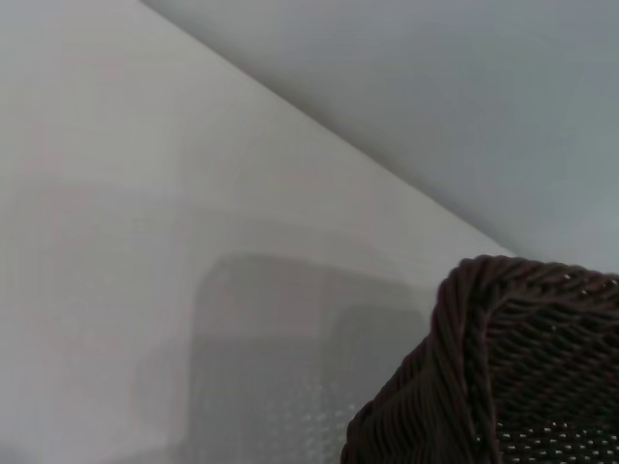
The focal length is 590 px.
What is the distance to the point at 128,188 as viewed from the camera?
26.1 centimetres

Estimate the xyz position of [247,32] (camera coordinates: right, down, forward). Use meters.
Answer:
(-0.032, -0.117, 0.344)

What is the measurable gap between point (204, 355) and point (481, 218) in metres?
0.294

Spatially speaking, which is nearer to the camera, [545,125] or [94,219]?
[94,219]

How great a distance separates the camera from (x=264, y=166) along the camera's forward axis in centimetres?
32.8

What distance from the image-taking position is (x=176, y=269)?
260 mm

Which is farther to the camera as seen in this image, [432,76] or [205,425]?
[432,76]

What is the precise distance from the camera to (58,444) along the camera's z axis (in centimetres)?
20.1

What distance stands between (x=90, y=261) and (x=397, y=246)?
0.207m

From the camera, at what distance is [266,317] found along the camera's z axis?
0.282 metres

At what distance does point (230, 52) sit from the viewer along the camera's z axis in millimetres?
356

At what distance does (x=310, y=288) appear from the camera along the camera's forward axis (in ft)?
1.019

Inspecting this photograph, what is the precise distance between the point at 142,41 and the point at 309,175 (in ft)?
0.383

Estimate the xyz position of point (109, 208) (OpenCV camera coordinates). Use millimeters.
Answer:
(-82, -11, 251)

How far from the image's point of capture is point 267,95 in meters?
0.359

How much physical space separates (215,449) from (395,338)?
137 millimetres

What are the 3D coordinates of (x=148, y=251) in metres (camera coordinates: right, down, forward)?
(-0.067, 0.007, 0.254)

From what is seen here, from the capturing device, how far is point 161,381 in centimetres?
23.4

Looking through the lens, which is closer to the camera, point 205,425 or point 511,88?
point 205,425

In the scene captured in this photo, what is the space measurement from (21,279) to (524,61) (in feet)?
0.932

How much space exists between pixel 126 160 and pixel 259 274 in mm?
82
